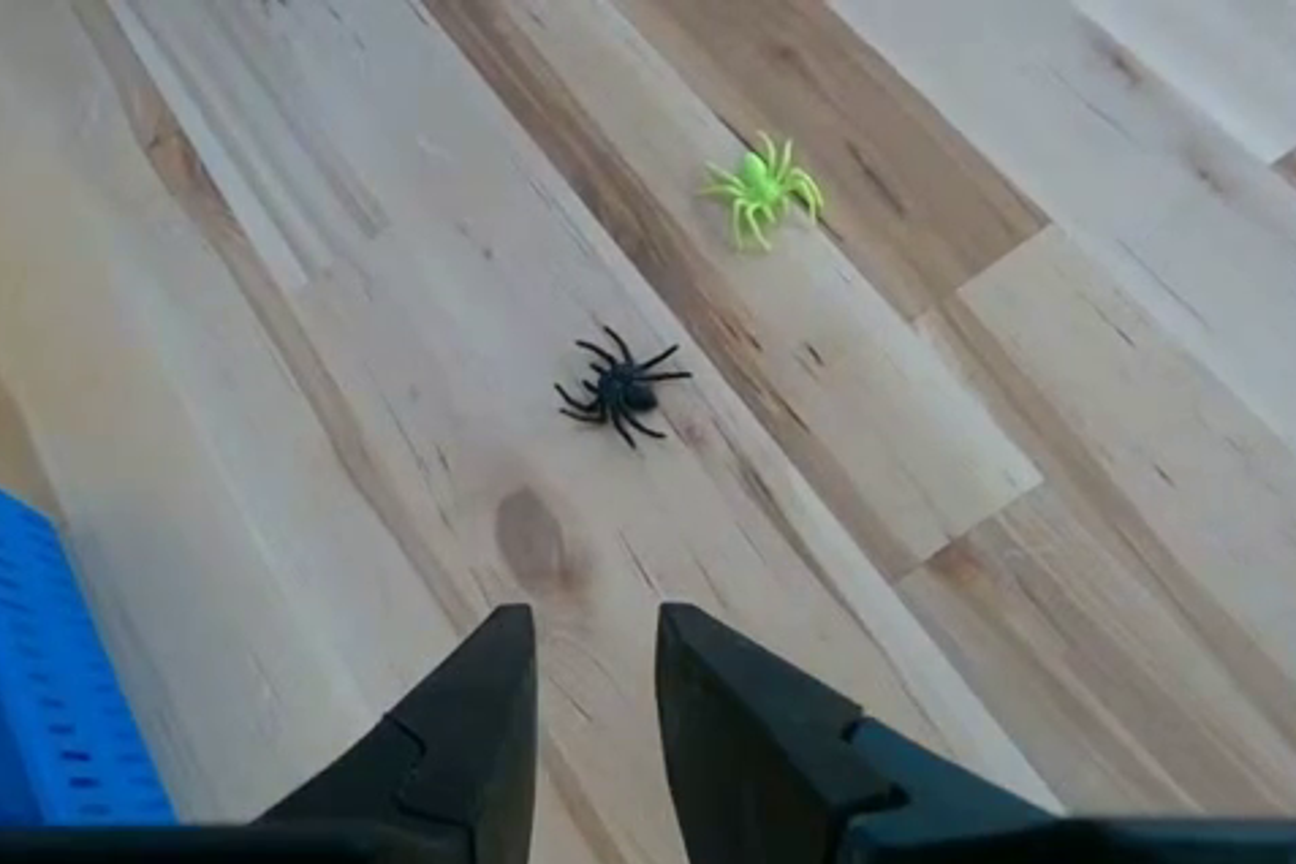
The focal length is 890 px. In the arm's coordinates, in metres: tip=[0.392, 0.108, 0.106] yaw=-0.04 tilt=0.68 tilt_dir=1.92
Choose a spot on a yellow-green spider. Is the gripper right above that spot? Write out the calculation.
Yellow-green spider: at (764, 186)
Spot straight below the gripper: (701, 680)
Gap right in the picture ≈ 0.024 m
Gap up in the picture ≈ 0.129 m
Picture right, in the arm's axes = (cos(yaw), sin(yaw)) = (cos(-0.04), sin(-0.04)) = (0.999, -0.040)
Picture up, in the arm's axes = (-sin(yaw), cos(yaw)) = (0.040, 0.999)
Move = gap right * picture right + gap up * picture up = 0.024 * (0.999, -0.040) + 0.129 * (0.040, 0.999) = (0.029, 0.128) m
Goal = tip + move = (0.392, 0.108) + (0.029, 0.128) = (0.421, 0.236) m
Distance to move = sqrt(0.029^2 + 0.128^2) = 0.131 m
Lined up (within 0.02 m)? 0.131 >= 0.02, so no
